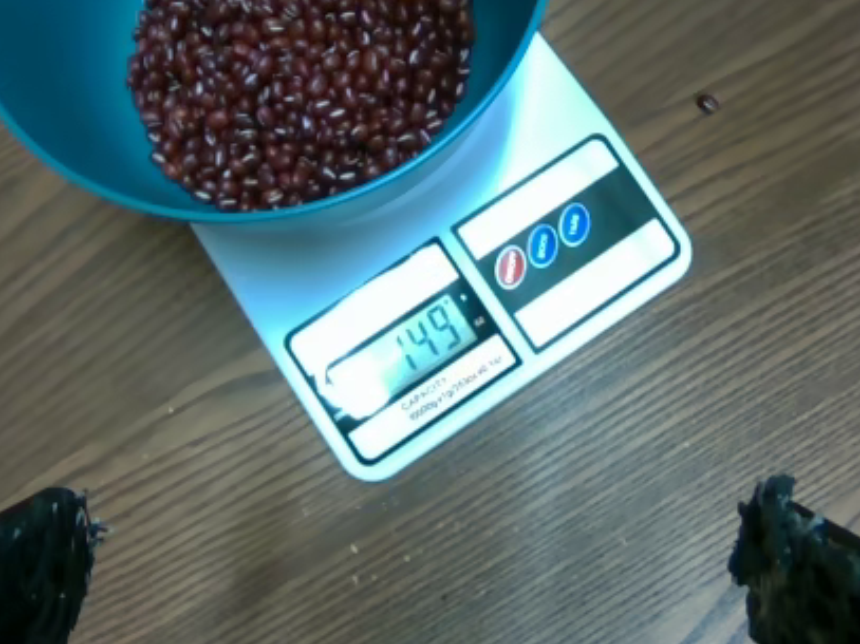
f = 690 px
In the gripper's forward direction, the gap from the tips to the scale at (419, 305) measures 0.15 m.
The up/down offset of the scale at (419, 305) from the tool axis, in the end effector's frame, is 0.04 m down.
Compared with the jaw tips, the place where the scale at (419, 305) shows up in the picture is higher.
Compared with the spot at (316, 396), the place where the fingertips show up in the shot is lower.
